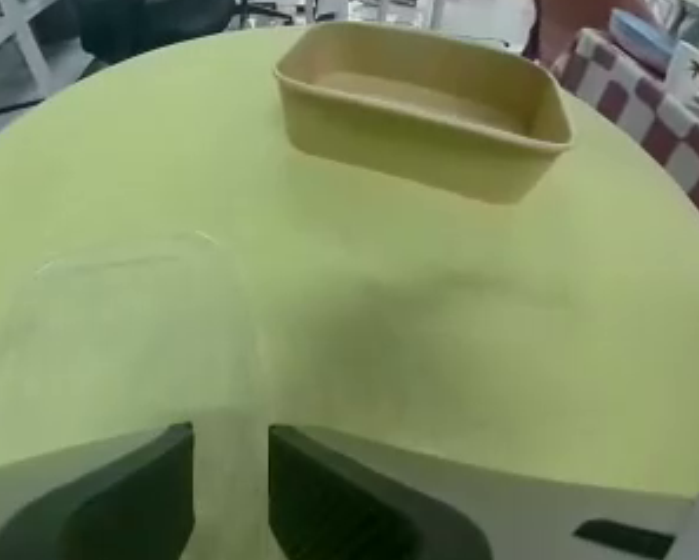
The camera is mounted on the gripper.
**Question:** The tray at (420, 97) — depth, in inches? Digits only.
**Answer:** 10.2

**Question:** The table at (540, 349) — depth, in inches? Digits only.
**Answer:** 6.6

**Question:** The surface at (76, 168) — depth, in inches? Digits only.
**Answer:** 7.3

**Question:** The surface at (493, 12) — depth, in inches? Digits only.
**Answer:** 108.9

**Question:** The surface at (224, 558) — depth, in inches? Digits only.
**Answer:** 4.0

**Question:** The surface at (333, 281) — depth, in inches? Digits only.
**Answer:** 6.8

